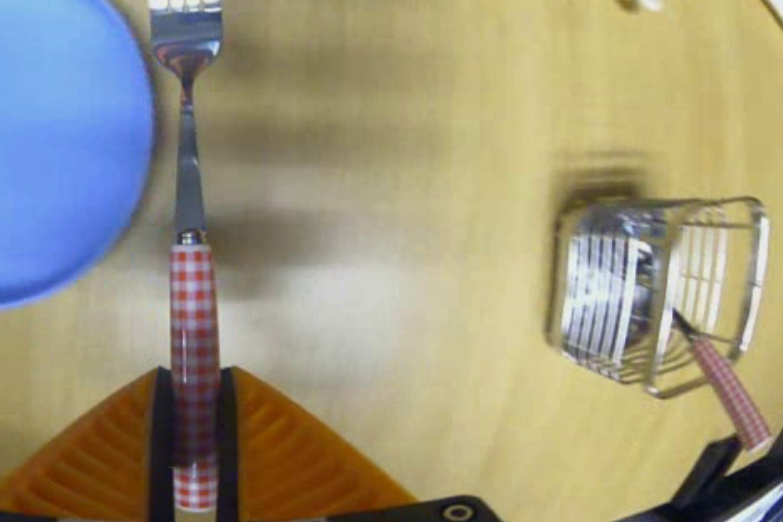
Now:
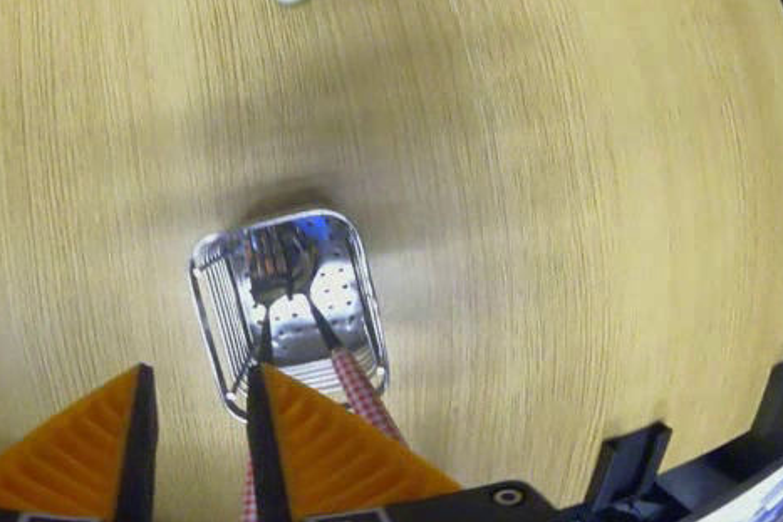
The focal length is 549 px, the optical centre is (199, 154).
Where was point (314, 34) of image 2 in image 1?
[640, 43]
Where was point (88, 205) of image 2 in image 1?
[407, 150]
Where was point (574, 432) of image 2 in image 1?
[695, 437]
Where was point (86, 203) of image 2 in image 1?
[405, 148]
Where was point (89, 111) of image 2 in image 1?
[433, 42]
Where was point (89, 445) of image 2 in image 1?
on the gripper
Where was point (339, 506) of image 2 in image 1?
on the gripper
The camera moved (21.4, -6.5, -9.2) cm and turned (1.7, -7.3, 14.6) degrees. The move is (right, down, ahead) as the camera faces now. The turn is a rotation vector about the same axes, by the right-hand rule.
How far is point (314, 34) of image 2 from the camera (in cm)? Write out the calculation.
In image 1: (640, 43)
Lens distortion: too large to triangulate
Depth by eye ≈ 31.6 cm
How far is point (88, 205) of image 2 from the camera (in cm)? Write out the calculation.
In image 1: (407, 150)
Lens distortion: too large to triangulate
Depth by eye ≈ 35.3 cm
